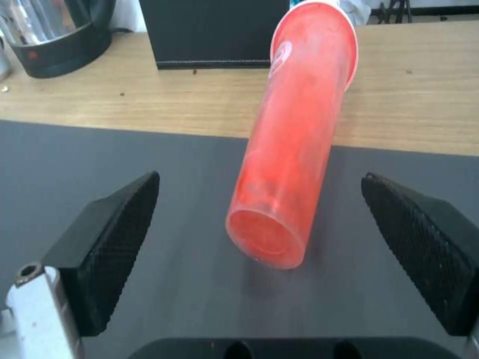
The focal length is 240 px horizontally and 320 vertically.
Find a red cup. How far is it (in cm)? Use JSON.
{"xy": [272, 211], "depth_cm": 14.2}
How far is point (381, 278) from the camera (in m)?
0.170
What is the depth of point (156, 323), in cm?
16.9
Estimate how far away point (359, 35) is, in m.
0.383
